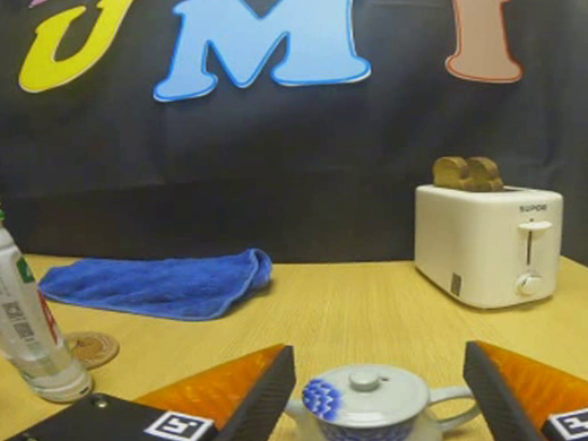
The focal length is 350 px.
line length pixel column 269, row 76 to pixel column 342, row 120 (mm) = 154
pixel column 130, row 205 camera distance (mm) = 632
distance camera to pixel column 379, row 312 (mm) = 381
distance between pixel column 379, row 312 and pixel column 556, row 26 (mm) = 707
